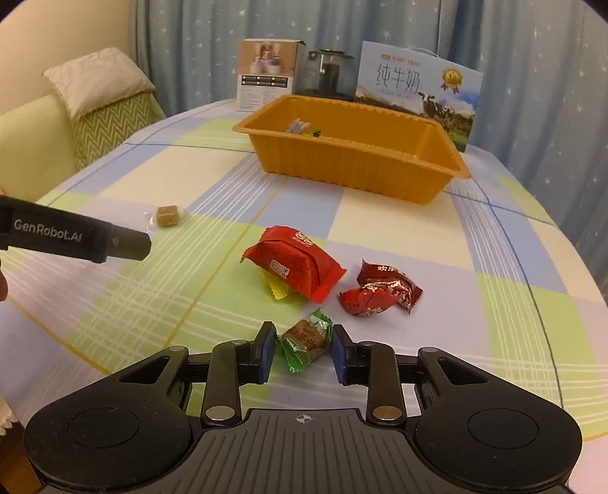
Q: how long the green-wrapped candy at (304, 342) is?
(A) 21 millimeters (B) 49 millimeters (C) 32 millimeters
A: C
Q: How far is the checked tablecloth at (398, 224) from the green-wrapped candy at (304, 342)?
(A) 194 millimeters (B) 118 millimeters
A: A
